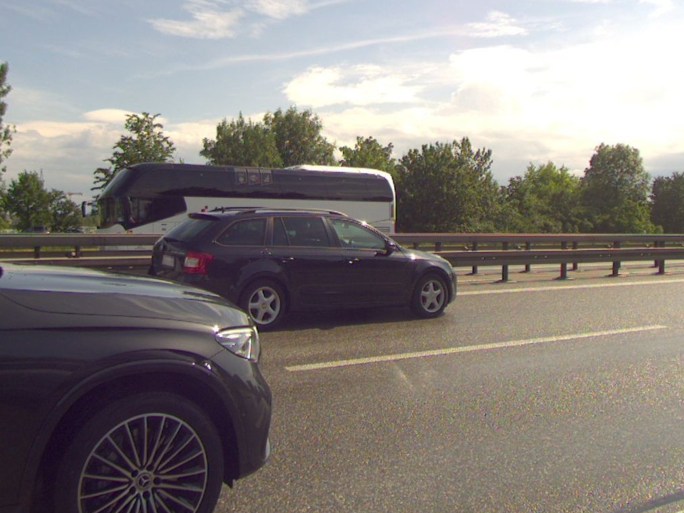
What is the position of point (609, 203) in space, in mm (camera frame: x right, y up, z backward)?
(22834, 4500, -59411)

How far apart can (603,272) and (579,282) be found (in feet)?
9.91

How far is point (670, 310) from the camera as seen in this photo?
10.7 meters

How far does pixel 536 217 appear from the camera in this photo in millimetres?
55465

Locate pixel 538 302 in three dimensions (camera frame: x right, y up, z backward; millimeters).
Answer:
(3153, -687, -11180)

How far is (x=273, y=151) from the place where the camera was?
41687mm

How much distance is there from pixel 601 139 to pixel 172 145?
40458mm

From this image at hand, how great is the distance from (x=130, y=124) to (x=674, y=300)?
40.5m

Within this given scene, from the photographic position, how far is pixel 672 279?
15200 millimetres

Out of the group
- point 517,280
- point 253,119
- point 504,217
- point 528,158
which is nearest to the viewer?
point 517,280

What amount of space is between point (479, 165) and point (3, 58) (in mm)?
33332

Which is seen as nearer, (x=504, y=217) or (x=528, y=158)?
(x=504, y=217)

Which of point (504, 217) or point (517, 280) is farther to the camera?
point (504, 217)

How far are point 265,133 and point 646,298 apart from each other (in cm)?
2957

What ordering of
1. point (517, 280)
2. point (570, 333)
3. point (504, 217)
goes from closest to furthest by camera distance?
1. point (570, 333)
2. point (517, 280)
3. point (504, 217)

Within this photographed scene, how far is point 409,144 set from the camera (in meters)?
47.7

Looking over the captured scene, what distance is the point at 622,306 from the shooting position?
1076 cm

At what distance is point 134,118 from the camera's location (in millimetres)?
45799

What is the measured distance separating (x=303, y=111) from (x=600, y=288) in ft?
117

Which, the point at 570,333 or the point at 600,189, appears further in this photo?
the point at 600,189

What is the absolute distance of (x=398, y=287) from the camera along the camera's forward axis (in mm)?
9269

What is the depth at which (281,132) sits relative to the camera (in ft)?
145

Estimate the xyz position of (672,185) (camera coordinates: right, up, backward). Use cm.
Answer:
(3784, 794, -8015)
